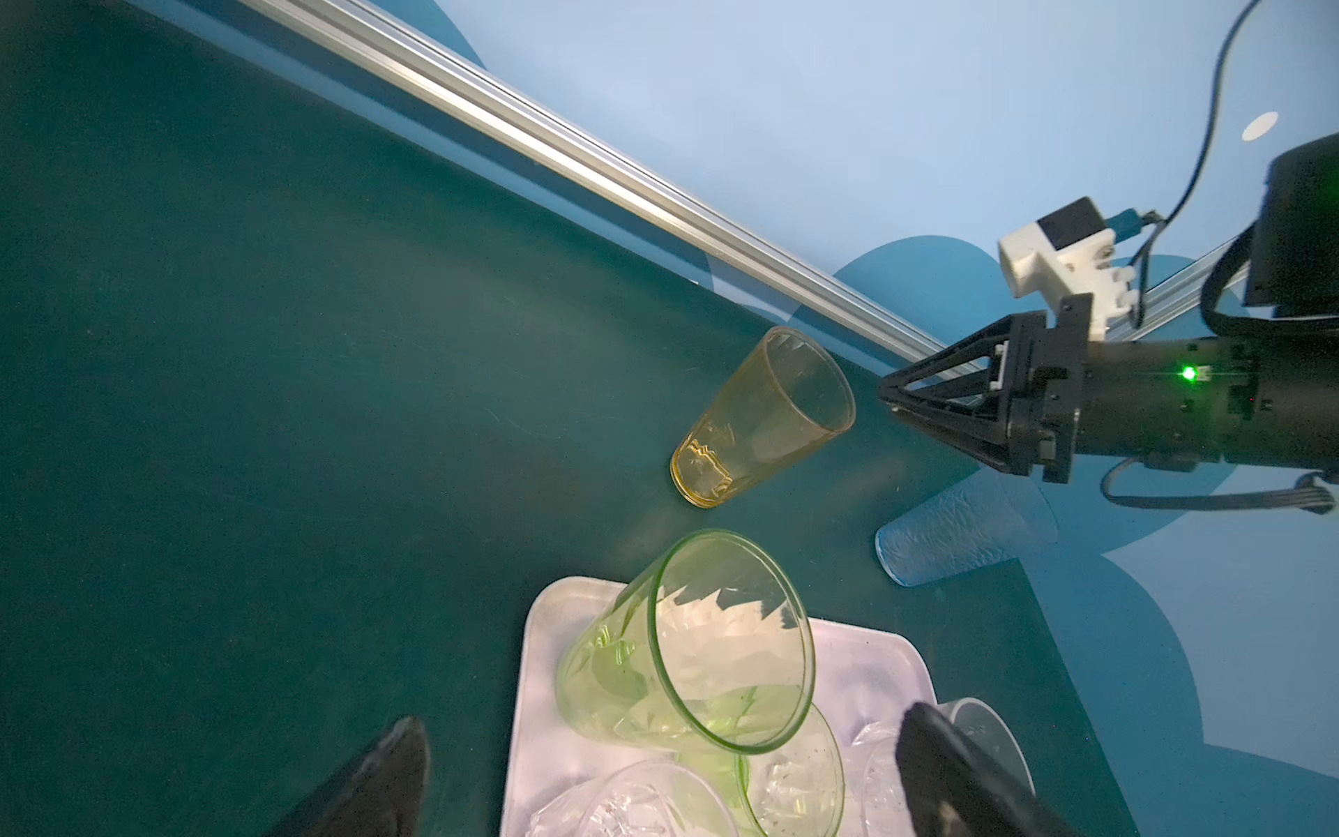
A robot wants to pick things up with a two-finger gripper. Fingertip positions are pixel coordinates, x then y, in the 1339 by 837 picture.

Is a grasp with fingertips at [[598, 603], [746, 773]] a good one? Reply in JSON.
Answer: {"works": true}

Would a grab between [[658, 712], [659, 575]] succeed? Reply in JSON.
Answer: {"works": false, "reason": "too_narrow"}

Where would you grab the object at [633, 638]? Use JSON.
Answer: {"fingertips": [[656, 550], [711, 767]]}

